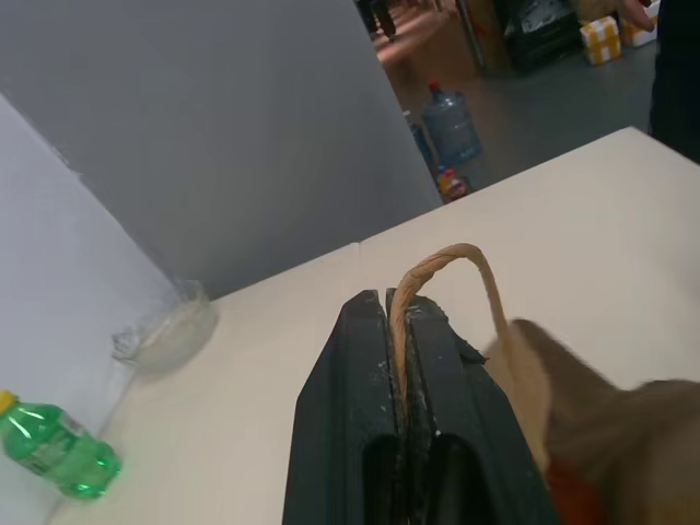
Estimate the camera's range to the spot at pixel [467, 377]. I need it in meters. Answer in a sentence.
The spot at pixel [467, 377] sits about 0.067m away.
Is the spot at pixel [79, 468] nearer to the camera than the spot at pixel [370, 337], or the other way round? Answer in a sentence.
The closer one is the spot at pixel [370, 337].
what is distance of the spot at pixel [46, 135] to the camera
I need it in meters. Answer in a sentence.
I'd estimate 0.685m.
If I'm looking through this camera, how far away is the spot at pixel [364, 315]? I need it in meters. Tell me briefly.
Around 0.079m.
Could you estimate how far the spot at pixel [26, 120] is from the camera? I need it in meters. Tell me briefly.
About 0.670m from the camera.
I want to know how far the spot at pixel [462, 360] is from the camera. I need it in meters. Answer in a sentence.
It's 0.069m away.
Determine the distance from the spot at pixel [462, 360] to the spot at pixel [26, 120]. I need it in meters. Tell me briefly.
Approximately 0.837m.
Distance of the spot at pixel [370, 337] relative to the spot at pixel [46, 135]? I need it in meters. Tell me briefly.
Looks like 0.817m.
